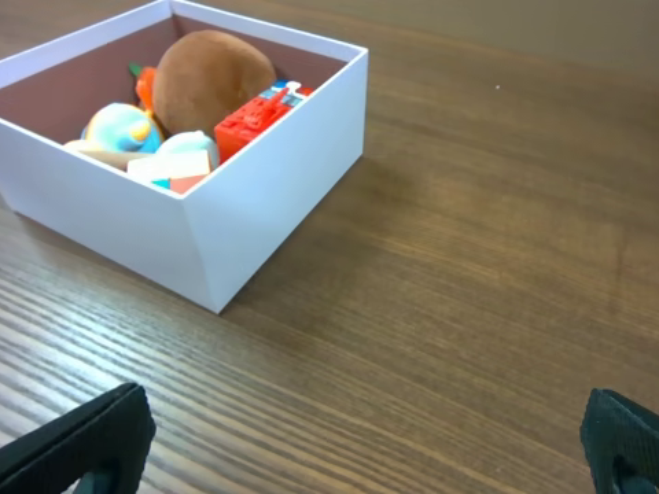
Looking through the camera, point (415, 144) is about 395 mm away.
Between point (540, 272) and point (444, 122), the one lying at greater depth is point (444, 122).
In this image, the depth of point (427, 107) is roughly 439 mm.
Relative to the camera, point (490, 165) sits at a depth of 375 mm.
